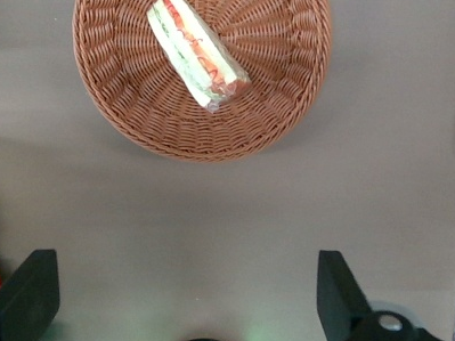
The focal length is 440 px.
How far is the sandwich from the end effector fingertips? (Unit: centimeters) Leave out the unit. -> 32.7
